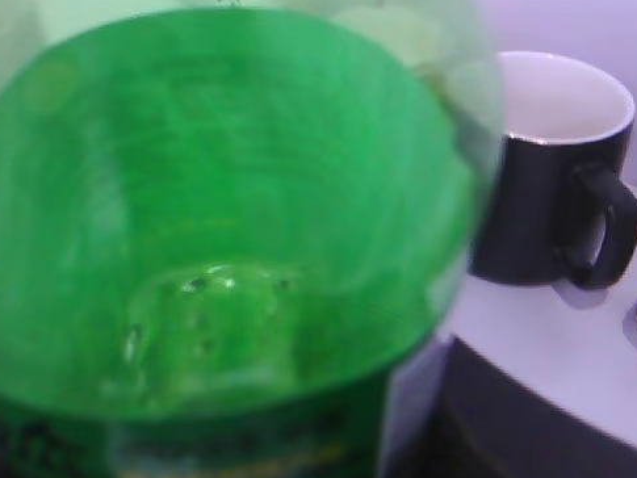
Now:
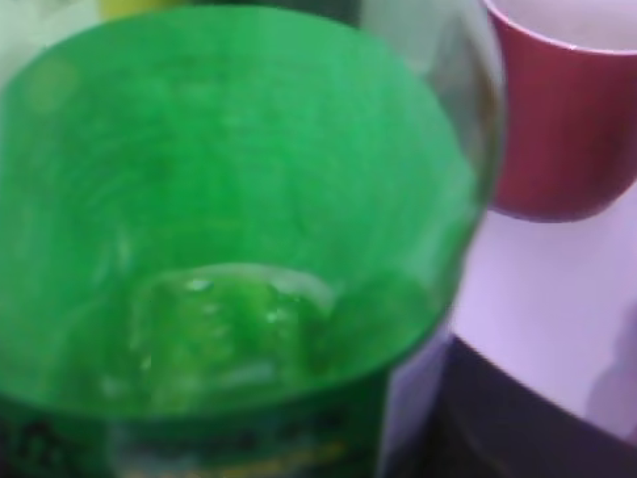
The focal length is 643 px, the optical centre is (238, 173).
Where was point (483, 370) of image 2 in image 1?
on the gripper
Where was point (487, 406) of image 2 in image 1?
on the gripper
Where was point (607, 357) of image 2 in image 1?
out of view
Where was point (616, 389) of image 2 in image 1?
out of view
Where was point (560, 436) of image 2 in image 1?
on the gripper
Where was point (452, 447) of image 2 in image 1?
on the gripper
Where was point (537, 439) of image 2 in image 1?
on the gripper
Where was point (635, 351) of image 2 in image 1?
out of view
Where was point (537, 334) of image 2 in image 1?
out of view
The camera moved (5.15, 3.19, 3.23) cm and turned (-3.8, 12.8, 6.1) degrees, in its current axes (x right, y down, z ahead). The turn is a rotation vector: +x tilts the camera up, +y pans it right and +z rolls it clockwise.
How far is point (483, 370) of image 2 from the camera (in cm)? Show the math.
Same point in image 1: it moves with the camera, so can't triangulate
Estimated depth ≈ 8.1 cm
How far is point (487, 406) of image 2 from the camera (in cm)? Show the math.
Same point in image 1: it moves with the camera, so can't triangulate
Estimated depth ≈ 7.3 cm
